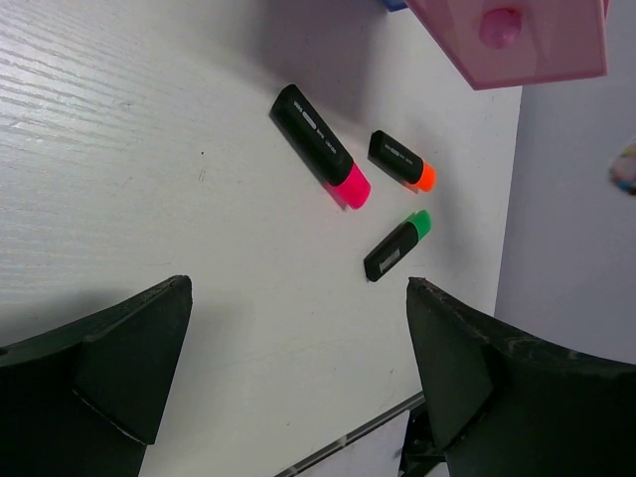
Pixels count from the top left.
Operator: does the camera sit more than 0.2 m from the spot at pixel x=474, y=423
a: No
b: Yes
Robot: a
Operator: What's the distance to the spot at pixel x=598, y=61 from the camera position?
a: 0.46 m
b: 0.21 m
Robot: b
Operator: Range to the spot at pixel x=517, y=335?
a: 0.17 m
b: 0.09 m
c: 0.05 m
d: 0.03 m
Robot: b
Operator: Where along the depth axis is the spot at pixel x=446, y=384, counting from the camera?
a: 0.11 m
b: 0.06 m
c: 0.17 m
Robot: a
